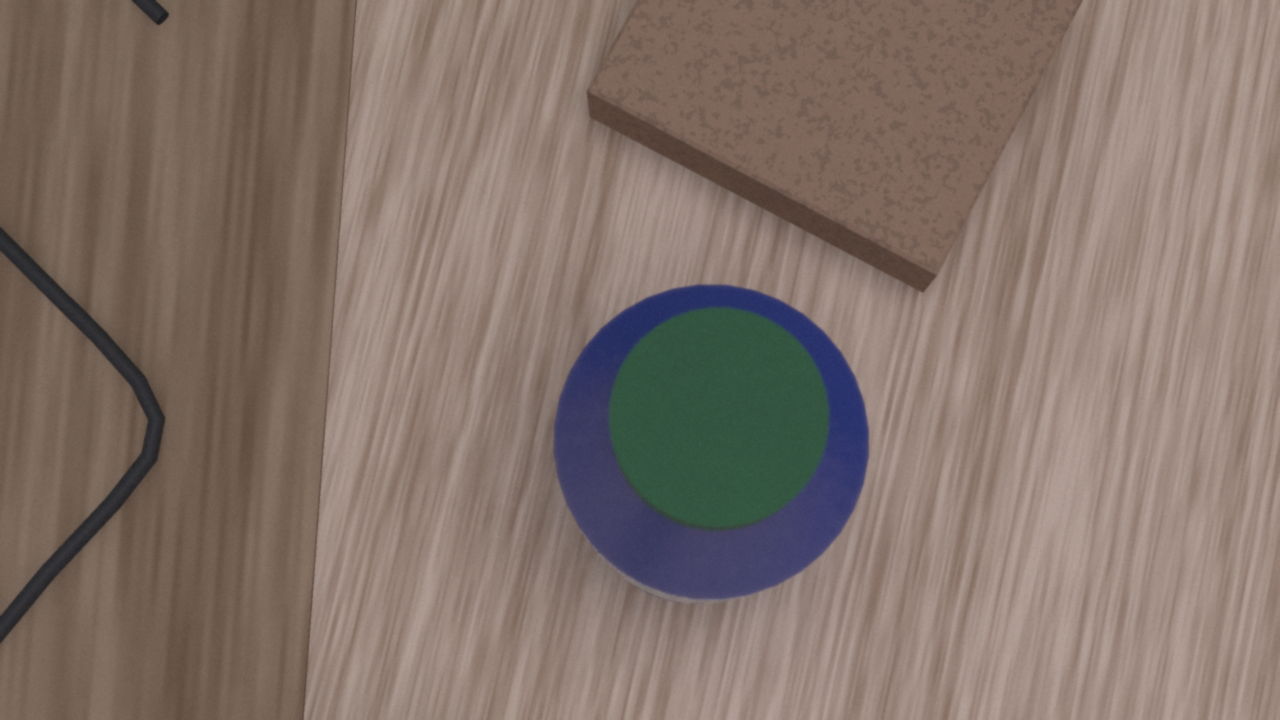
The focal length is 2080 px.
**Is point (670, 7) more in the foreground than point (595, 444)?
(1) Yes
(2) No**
2

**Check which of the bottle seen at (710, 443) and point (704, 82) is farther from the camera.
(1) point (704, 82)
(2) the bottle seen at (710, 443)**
1

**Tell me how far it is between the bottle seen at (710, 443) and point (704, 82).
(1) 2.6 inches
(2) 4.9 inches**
2

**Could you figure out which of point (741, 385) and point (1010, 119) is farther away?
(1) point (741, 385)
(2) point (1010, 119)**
2

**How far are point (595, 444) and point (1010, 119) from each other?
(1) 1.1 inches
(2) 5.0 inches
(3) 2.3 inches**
2

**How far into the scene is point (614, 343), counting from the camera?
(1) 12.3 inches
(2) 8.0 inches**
1

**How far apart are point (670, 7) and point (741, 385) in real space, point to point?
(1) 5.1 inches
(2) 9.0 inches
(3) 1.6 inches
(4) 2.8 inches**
1

